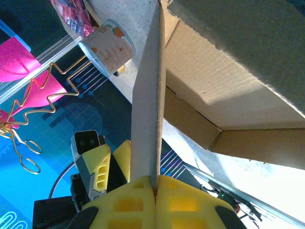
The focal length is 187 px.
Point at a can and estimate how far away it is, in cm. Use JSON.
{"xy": [107, 45], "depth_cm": 29.1}
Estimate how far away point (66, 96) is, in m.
0.765
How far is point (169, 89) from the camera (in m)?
0.286
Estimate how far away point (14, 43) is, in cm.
42.0
